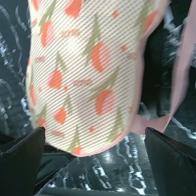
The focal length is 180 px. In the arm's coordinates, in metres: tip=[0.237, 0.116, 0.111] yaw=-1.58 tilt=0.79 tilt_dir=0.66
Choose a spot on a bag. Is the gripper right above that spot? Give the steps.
Bag: at (85, 71)
Spot straight below the gripper: (116, 117)
Offset right in the image ≈ -0.035 m
Offset up in the image ≈ 0.047 m
Image right, in the arm's axes = (cos(yaw), sin(yaw)) = (cos(-1.58), sin(-1.58)) = (-0.009, -1.000)
Image up, in the arm's axes = (-sin(yaw), cos(yaw)) = (1.000, -0.009)
Move = offset right * image right + offset up * image up = -0.035 * (-0.009, -1.000) + 0.047 * (1.000, -0.009) = (0.047, 0.035) m
Goal = tip + move = (0.237, 0.116) + (0.047, 0.035) = (0.284, 0.151) m
Distance to move = sqrt(0.047^2 + 0.035^2) = 0.059 m
Lined up (within 0.02 m)? 0.059 >= 0.02, so no
